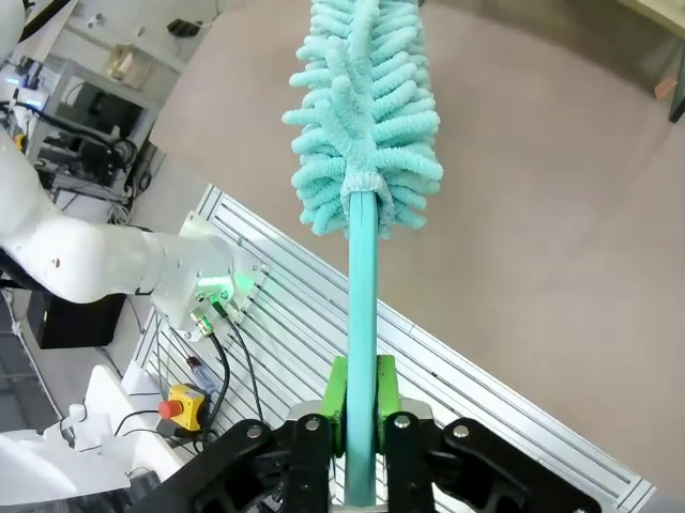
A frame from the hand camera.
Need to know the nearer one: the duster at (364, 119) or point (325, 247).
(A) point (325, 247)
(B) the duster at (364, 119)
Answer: (B)
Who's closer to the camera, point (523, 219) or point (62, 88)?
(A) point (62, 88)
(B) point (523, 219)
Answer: (B)
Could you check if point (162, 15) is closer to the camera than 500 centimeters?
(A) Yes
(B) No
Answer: (A)
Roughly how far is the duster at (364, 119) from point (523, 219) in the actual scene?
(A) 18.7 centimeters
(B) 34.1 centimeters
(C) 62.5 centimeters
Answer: (B)
